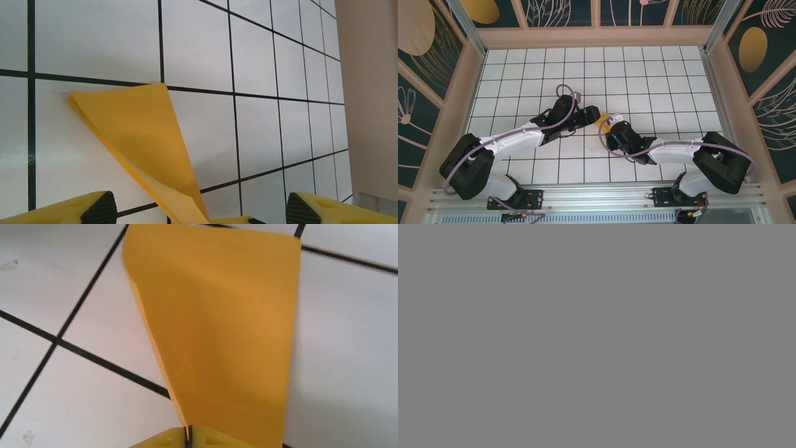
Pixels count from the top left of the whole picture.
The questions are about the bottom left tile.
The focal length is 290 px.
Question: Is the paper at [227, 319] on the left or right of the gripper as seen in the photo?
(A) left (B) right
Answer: (B)

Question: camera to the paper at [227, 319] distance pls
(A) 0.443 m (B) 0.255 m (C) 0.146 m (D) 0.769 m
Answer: (C)

